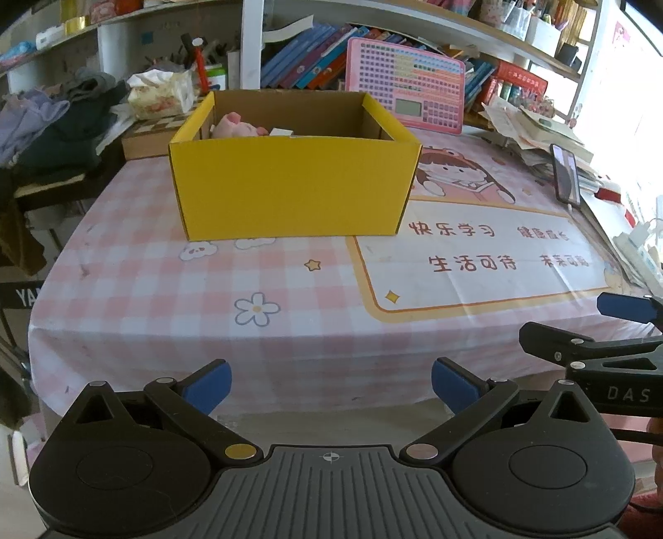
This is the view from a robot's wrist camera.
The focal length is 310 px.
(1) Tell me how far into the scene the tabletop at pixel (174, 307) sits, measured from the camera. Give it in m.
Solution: Somewhere near 0.260 m.
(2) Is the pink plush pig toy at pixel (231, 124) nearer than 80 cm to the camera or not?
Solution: Yes.
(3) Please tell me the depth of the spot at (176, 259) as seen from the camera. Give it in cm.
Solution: It's about 29.9 cm away.
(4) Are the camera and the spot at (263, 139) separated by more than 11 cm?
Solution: Yes.
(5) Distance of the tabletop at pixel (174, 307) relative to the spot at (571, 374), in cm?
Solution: Just about 29.5 cm.
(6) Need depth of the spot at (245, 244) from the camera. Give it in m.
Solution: Somewhere near 0.324 m.
